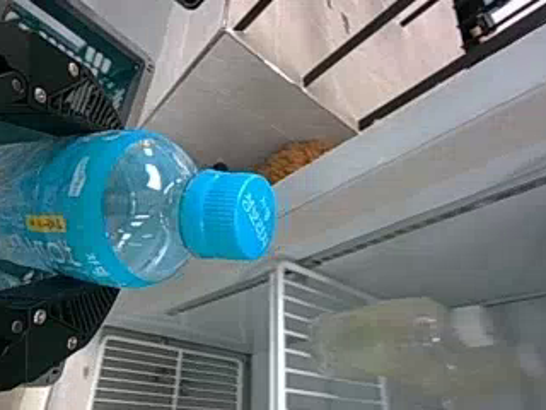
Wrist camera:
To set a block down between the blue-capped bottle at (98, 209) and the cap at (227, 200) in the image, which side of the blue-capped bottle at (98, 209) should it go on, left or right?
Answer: Right
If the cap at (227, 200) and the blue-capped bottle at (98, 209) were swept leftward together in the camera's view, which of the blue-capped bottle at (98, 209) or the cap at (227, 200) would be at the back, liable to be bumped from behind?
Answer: The cap
